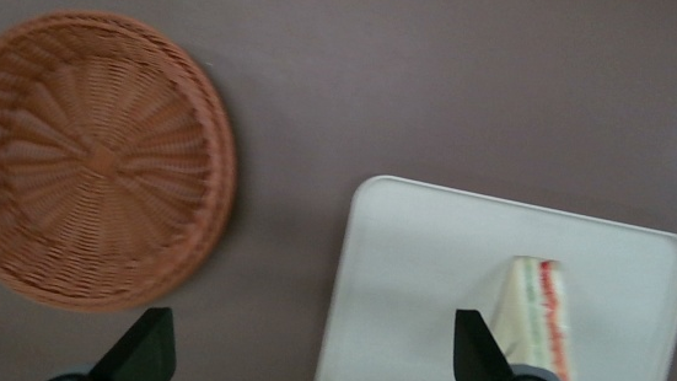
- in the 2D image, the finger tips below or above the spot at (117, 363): above
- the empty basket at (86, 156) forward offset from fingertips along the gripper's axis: 34.4 centimeters
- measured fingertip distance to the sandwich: 38.0 centimeters
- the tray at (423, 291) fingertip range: 38.0 centimeters
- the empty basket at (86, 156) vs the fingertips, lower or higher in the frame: higher
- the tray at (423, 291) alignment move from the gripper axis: right 9.0 centimeters and down 14.7 centimeters
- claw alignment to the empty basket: left 26.8 centimeters and up 0.2 centimeters
